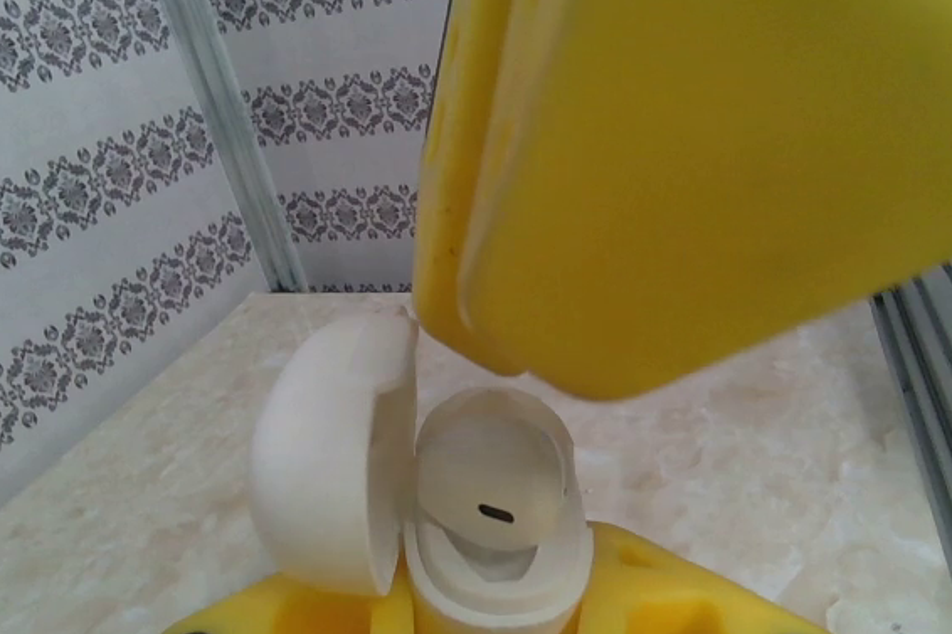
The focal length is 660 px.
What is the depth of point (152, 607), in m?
0.439
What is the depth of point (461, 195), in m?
0.073
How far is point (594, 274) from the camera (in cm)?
4.3
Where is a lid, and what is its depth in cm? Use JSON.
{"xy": [335, 433], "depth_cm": 6.4}
